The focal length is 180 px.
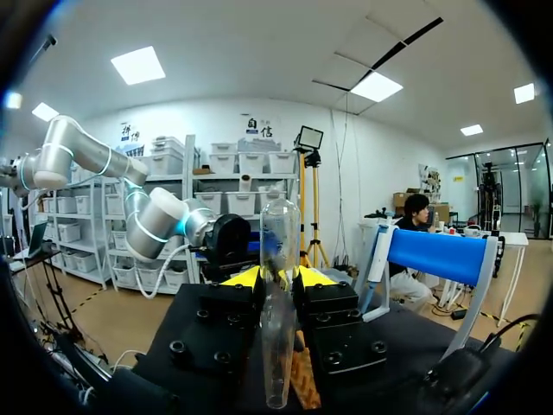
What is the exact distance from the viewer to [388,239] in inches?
12.18

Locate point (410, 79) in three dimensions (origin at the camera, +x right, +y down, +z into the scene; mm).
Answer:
(1755, -1641, 1544)

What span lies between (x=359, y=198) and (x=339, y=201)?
434mm

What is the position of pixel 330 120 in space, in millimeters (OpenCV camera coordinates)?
(818, -1329, 2684)

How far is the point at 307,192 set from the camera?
2.46m

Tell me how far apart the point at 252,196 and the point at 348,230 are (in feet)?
5.57

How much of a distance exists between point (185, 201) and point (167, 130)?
2.36 m

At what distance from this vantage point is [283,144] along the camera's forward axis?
2.48 metres

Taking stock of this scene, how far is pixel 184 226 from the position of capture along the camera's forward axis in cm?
38.9

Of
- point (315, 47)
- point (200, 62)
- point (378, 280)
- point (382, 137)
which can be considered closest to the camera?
point (378, 280)

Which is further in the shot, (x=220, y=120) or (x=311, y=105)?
(x=311, y=105)

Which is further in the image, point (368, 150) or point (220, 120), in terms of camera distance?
point (368, 150)

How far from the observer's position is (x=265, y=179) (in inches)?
78.62

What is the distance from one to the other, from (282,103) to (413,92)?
208.9cm

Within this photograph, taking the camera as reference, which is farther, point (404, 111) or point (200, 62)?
point (404, 111)

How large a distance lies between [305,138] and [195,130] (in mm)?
1524

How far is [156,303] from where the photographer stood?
55.93 inches

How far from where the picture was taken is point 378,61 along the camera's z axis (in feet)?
4.60

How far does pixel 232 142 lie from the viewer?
2.31 meters

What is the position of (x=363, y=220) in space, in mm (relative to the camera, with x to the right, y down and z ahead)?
(1177, 251, 2388)

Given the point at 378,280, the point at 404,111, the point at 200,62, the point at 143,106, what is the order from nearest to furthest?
the point at 378,280, the point at 200,62, the point at 143,106, the point at 404,111

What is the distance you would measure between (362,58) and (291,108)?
1359 mm

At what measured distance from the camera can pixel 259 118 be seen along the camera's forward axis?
240.8 centimetres
